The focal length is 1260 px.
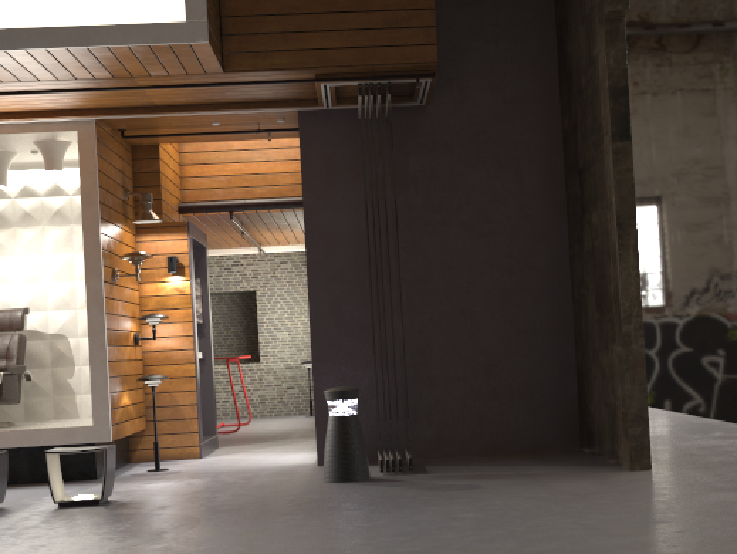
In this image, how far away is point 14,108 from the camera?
10.4 m

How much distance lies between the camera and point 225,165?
544 inches

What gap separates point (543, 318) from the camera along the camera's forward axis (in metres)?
10.8

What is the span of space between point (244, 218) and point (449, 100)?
4070 millimetres

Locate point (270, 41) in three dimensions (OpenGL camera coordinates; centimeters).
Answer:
(-72, 174, -946)

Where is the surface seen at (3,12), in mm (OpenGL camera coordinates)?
(-2880, 2091, -10252)

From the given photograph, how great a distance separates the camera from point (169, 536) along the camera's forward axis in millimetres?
6924

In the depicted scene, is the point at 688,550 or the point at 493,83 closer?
the point at 688,550

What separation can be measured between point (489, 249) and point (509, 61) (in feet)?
5.35

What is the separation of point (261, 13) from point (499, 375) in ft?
11.8

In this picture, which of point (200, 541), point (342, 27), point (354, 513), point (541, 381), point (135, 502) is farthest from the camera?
point (541, 381)

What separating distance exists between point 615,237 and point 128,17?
4306mm

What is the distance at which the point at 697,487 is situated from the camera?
7.53 meters

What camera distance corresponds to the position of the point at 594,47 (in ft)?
30.4

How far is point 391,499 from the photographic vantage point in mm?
7968

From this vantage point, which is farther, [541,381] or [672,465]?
[541,381]

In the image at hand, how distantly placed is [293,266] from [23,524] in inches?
492

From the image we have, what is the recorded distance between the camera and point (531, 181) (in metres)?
10.8

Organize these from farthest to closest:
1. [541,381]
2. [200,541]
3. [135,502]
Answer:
[541,381]
[135,502]
[200,541]

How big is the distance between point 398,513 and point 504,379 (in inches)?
144

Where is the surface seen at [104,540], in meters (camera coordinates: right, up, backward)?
(-1.44, -1.44, -6.93)

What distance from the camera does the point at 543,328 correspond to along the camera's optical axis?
424 inches
